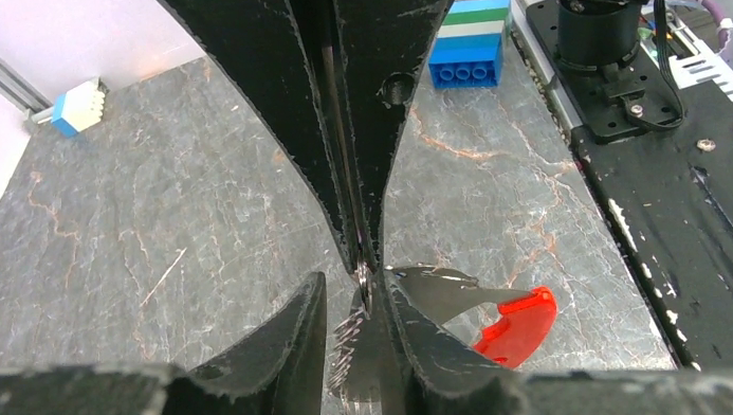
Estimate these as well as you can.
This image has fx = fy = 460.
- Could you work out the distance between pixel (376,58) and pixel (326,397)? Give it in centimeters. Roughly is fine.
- Roughly 29 cm in a straight line.
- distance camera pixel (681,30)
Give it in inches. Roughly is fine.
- 16 in from the camera.
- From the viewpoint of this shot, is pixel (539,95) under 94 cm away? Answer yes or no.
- Yes
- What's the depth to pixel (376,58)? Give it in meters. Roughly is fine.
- Roughly 0.09 m.
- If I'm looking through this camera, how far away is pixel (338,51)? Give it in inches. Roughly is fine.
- 4 in or so.
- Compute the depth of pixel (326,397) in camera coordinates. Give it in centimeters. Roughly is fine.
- 32 cm, roughly.
